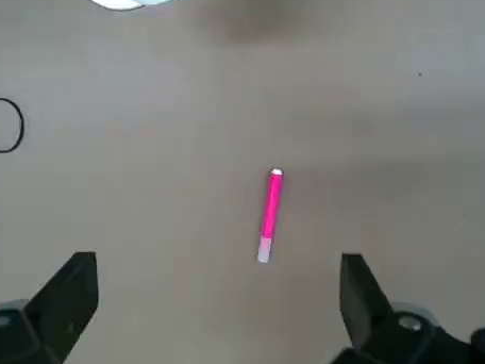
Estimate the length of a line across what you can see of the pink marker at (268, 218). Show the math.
Real size ≈ 13.5 cm
Edge pixels: (262, 262), (277, 169)
Apparent size = √((277 − 262)² + (262 − 169)²) = 94 px
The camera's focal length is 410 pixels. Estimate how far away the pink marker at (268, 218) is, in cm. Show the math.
Depth = focal length × real size / apparent size = 410 × 13.5 / 94 = 58.9 cm
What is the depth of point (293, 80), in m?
0.575
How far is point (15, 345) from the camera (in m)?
0.086
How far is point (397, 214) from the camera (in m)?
0.589
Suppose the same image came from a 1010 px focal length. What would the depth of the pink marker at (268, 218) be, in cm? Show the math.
Depth = focal length × real size / apparent size = 1010 × 13.5 / 94 = 145.1 cm
